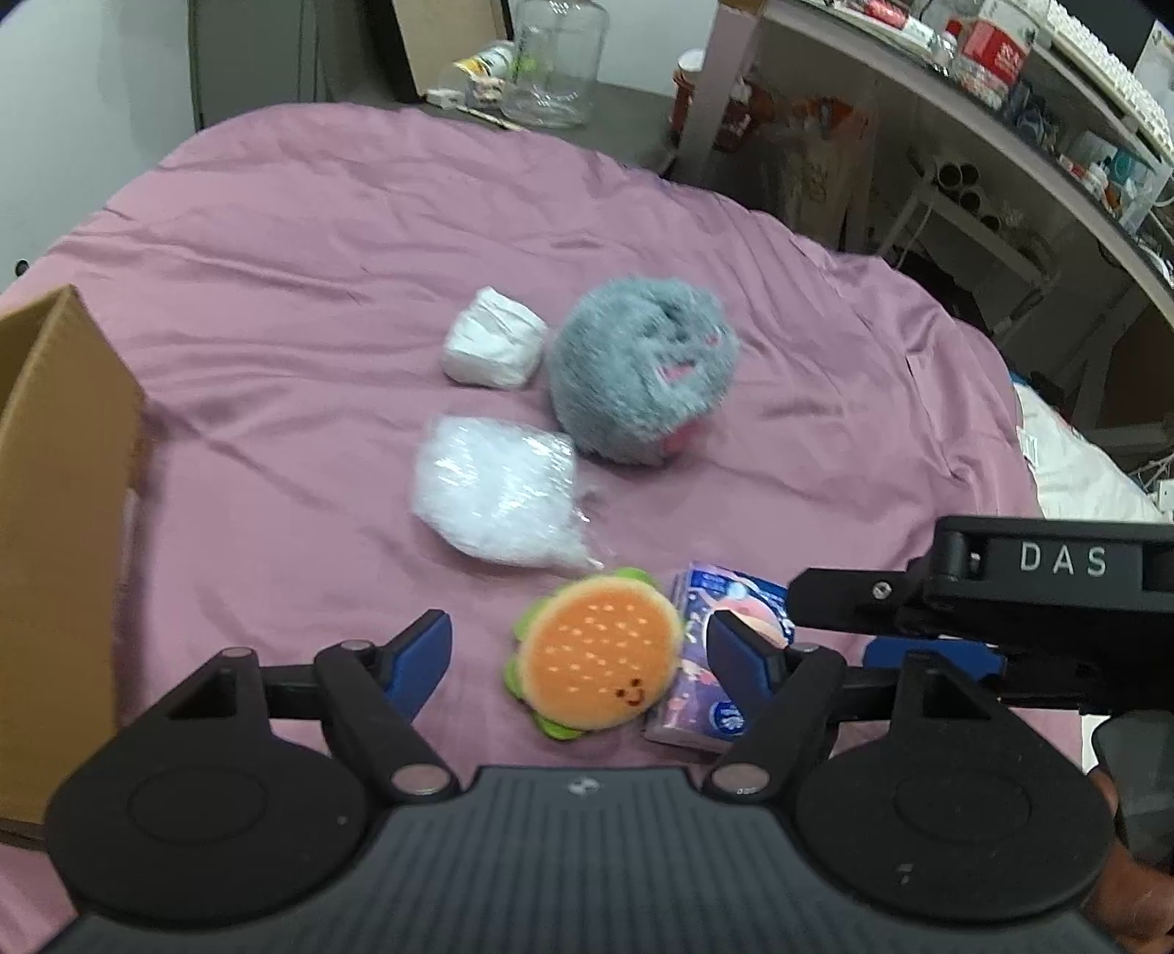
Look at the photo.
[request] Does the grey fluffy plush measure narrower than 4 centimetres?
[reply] nope
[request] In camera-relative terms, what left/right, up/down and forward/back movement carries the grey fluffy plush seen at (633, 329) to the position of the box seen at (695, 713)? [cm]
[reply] 1.9 centimetres to the right, 14.5 centimetres down, 3.9 centimetres back
